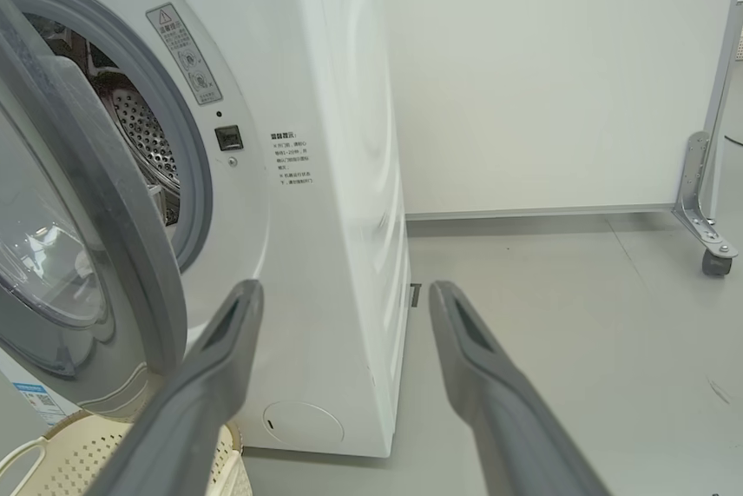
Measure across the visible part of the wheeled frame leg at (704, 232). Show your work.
Real size ≈ 24.5 cm
Opposite edges: (686, 152), (715, 276)
Apparent size = √((715 − 686)² + (276 − 152)²) = 127 px
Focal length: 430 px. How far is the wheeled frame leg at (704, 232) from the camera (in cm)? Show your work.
Distance from the camera = focal length × real size ÷ apparent size = 430 × 24.5 ÷ 127 = 83.0 cm
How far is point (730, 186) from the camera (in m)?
1.047
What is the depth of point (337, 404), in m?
0.529
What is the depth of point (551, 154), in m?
0.870
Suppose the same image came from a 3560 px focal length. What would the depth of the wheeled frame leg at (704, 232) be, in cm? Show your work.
Distance from the camera = focal length × real size ÷ apparent size = 3560 × 24.5 ÷ 127 = 686.8 cm
